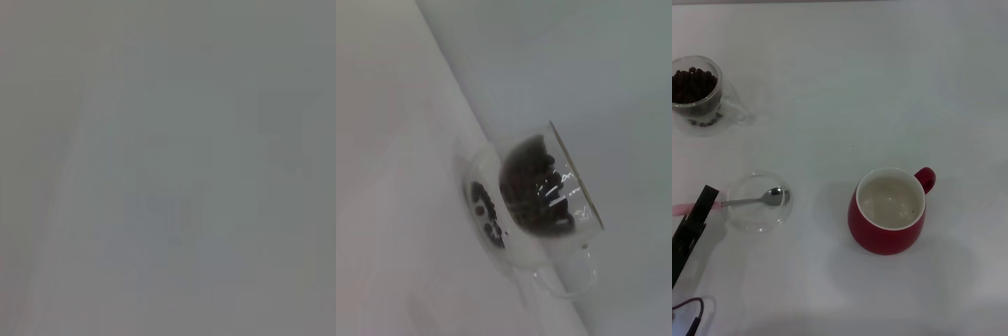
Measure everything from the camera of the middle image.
> What depth would a depth sensor at the camera report for the spot at (612, 158)? Roughly is fine. Reply in plain English.
It's 56 cm away.
> Tell me the distance from the viewpoint to the spot at (449, 147). Roughly is fine. Reply in plain English.
It's about 33 cm away.
> how far between the spot at (449, 147) and the spot at (613, 241)
Roughly is fine. Reply in plain English.
Roughly 34 cm.
> Could you tell me how far apart the spot at (554, 108) and the spot at (527, 237) really are? Roughly is fine. Reply in plain English.
It's about 27 cm.
> Find the distance between the spot at (527, 237) and the camera. Roughly is fine. Reply in plain English.
Depth: 30 cm.
> Is the camera closer to the spot at (377, 83) than to the spot at (554, 108)? True or false?
true
> Work out how far the spot at (454, 226) is from the camera's viewpoint. Roughly is fine. Reply in plain English.
Its depth is about 25 cm.
